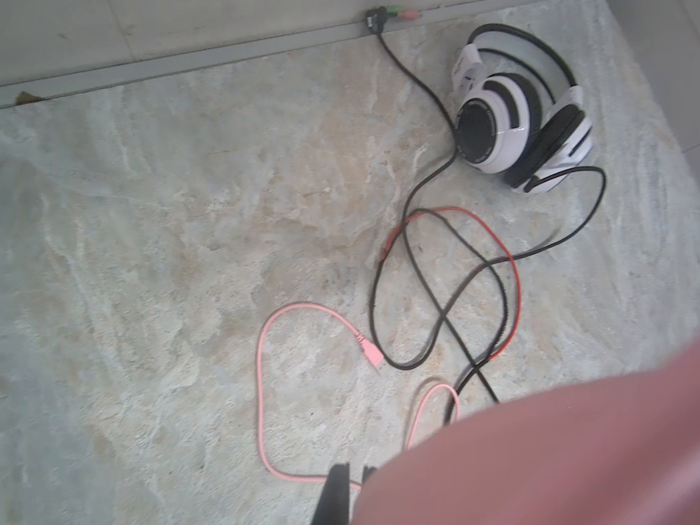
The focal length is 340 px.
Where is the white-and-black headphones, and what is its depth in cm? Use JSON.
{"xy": [514, 141], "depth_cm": 36.9}
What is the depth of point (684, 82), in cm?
57.8
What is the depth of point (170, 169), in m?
0.35
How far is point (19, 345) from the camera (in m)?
0.30
